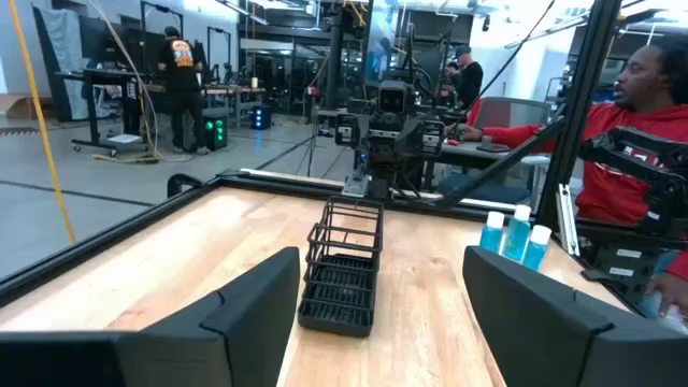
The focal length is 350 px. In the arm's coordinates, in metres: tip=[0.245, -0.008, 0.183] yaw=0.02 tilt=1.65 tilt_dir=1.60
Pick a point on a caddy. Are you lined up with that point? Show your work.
Caddy: pixel (344, 270)
Going straight down, the gripper lands: below the image
Gap right in the image ≈ 0.002 m
Gap up in the image ≈ 0.305 m
Image right, in the arm's axes = (cos(yaw), sin(yaw)) = (cos(0.02), sin(0.02)) = (1.000, 0.020)
Image up, in the arm's axes = (-sin(yaw), cos(yaw)) = (-0.020, 1.000)
Move = gap right × image right + gap up × image up = 0.002 × (1.000, 0.020) + 0.305 × (-0.020, 1.000) = (-0.004, 0.305) m
New position = tip + move = (0.245, -0.008) + (-0.004, 0.305) = (0.241, 0.297) m
Distance to move = √((-0.004)² + 0.305²) = 0.305 m
Lined up (within 0.02 m)? 0.305 ≥ 0.02, so no
